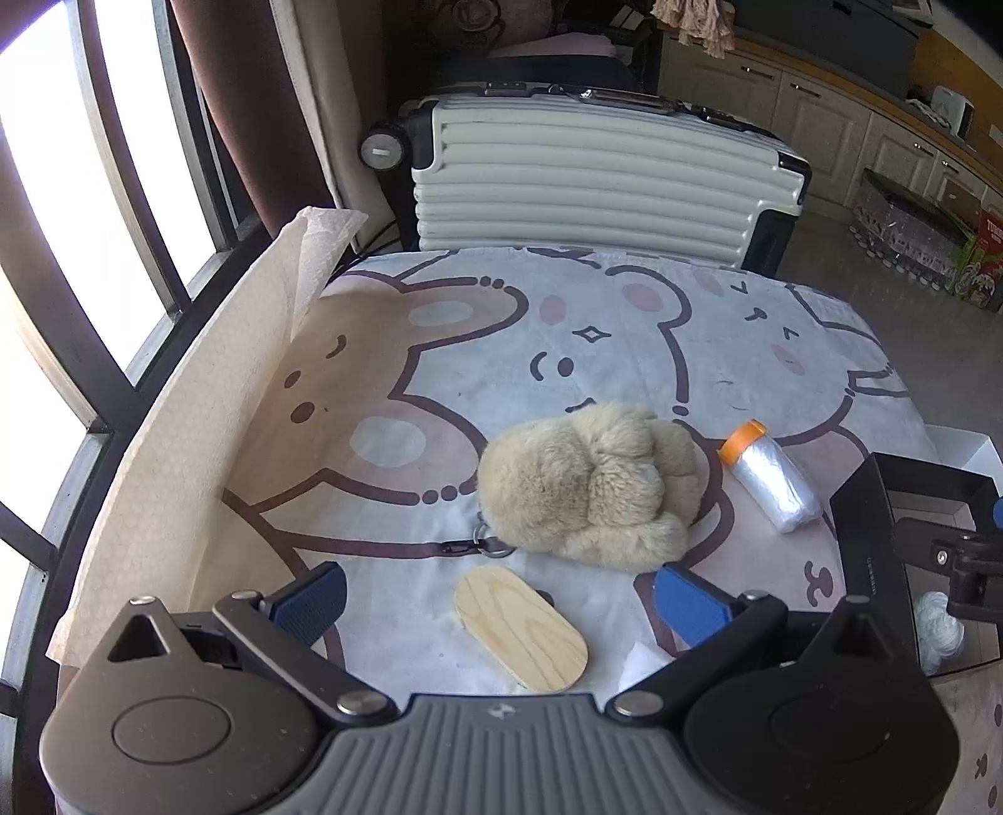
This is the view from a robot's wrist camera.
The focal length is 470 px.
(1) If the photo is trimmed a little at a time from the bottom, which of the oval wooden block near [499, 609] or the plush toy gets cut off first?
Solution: The oval wooden block
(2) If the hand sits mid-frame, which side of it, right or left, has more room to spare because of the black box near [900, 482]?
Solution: Left
